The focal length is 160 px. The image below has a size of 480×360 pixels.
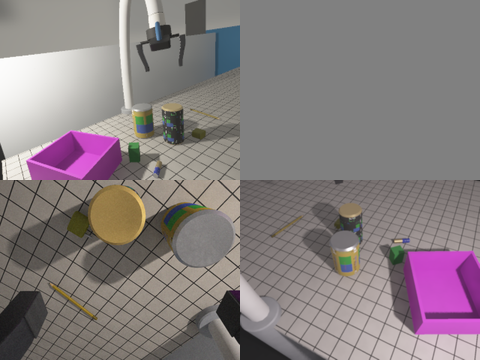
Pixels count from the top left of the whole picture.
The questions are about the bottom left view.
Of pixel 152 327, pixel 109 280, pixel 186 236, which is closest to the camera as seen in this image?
pixel 186 236

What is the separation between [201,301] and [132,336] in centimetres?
19.9

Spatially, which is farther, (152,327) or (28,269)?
(152,327)

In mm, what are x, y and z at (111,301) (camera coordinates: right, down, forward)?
(-19, 76, 389)

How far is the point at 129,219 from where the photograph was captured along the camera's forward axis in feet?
0.592

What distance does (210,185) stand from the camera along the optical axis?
0.867ft

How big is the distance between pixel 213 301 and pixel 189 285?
71 mm

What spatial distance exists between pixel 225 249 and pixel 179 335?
0.970ft

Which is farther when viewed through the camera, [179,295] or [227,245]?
[179,295]

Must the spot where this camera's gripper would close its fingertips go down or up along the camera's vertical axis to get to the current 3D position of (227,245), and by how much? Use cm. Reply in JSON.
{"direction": "up", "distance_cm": 4.6}

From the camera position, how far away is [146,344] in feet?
1.468

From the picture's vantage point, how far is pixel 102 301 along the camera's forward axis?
39.1cm

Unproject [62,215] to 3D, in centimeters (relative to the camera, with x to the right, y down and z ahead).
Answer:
(-10.8, -10.3, 30.5)

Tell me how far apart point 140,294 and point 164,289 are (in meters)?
0.055

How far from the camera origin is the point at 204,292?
35.7cm

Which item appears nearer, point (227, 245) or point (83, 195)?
point (227, 245)

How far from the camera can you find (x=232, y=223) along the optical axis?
0.614 feet

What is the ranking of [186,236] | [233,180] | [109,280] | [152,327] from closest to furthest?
[186,236] → [233,180] → [109,280] → [152,327]

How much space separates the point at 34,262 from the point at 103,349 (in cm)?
30.6

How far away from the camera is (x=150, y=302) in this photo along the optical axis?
1.249ft

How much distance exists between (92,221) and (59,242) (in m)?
0.172

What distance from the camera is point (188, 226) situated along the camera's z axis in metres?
0.190

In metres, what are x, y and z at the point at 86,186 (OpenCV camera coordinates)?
(-0.057, -0.144, 0.279)

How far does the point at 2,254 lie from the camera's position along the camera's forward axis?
13.95 inches

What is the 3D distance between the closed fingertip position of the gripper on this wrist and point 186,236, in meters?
0.144

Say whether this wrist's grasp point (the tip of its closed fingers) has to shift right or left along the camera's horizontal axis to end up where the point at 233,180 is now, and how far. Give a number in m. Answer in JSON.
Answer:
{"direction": "right", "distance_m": 0.174}

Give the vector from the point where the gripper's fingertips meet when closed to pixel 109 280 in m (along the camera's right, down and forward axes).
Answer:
(-0.031, 0.008, 0.277)
